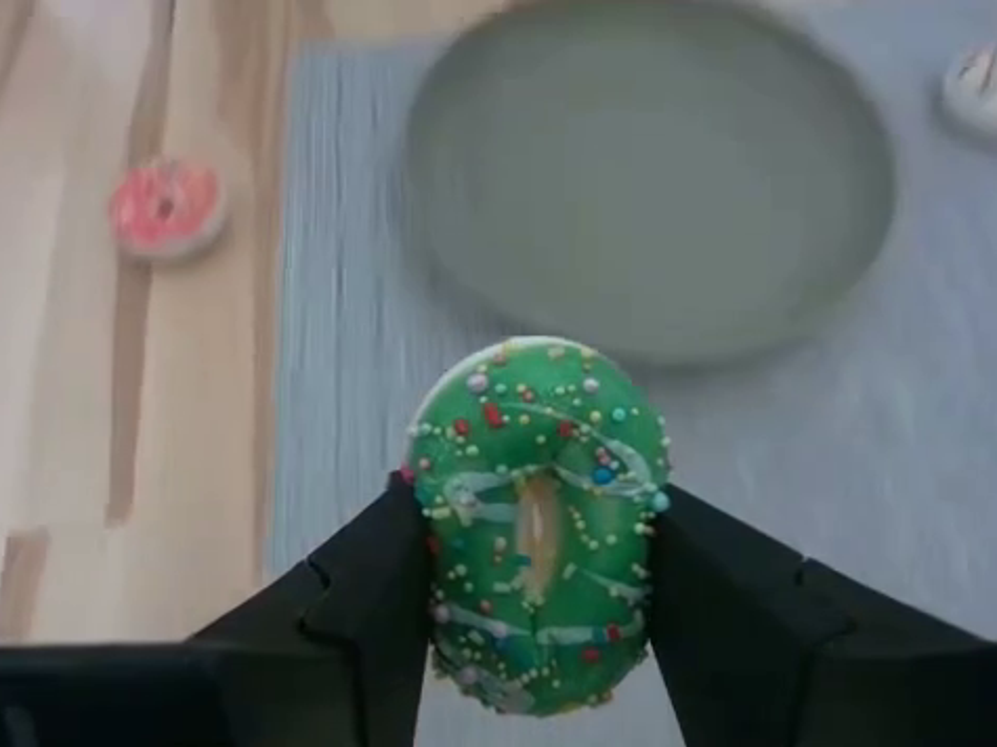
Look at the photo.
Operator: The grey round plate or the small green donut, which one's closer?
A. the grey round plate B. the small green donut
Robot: B
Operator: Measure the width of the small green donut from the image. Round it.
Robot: 0.03 m
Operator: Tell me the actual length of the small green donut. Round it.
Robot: 0.05 m
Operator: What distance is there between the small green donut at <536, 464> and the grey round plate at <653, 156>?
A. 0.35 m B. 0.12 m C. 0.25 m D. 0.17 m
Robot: C
